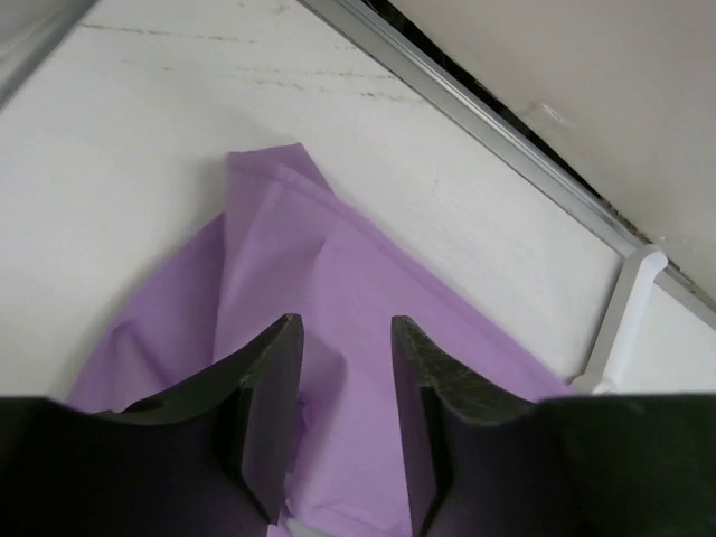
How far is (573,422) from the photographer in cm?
3.2

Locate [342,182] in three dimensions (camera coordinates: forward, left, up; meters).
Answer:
(0.367, 0.015, 0.077)

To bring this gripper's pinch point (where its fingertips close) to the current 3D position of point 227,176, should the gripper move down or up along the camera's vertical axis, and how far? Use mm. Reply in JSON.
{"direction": "up", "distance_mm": 91}

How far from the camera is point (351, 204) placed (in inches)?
14.45

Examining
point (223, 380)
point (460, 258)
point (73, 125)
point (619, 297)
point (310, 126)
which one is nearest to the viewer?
point (223, 380)

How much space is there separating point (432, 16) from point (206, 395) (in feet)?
1.346

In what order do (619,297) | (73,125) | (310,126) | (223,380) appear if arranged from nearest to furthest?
1. (223,380)
2. (73,125)
3. (310,126)
4. (619,297)

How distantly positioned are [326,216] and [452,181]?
131 millimetres

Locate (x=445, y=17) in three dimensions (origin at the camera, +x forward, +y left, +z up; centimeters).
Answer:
(38.4, -7.5, 22.8)

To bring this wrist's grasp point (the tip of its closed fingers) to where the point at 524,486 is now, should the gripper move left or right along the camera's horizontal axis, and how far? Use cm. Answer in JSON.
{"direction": "right", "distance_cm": 2.0}

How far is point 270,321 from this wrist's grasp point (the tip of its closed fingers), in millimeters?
187

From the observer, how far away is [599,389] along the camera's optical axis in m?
0.407

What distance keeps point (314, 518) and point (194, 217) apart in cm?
24.1

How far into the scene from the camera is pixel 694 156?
0.389m

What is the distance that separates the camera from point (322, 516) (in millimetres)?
327

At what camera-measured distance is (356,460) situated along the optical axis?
0.343 meters

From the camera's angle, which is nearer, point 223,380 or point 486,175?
point 223,380

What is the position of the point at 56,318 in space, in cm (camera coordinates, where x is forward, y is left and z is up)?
(28.3, 19.9, -2.8)

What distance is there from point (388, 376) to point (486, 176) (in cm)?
21.3

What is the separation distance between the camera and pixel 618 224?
0.485m

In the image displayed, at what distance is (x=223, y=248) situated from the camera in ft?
1.059

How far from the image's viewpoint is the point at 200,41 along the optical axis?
0.337 meters

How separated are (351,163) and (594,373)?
308mm

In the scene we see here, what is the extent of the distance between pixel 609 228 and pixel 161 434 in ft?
1.725

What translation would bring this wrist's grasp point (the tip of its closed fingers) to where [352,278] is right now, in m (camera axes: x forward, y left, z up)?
(0.205, 0.001, 0.014)

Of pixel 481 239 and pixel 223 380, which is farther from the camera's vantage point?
pixel 481 239

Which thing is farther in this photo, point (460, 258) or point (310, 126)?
point (460, 258)
